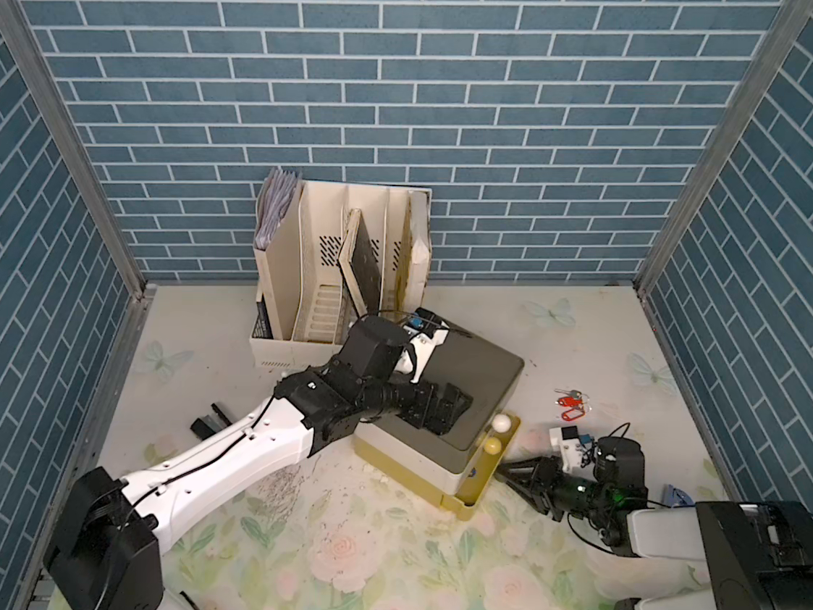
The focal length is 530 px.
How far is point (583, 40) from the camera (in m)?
0.862
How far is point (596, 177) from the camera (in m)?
1.060
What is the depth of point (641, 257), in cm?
123.2
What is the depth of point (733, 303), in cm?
98.1
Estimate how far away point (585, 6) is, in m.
0.823
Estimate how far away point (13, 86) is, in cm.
84.9
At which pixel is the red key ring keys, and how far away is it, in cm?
(573, 399), 104.9 cm
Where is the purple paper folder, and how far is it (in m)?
(278, 190), 0.965 m
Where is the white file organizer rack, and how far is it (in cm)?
(339, 254), 99.3 cm
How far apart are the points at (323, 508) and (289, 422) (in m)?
0.416
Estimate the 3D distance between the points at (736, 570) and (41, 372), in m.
1.000
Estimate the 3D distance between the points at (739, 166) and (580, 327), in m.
0.411
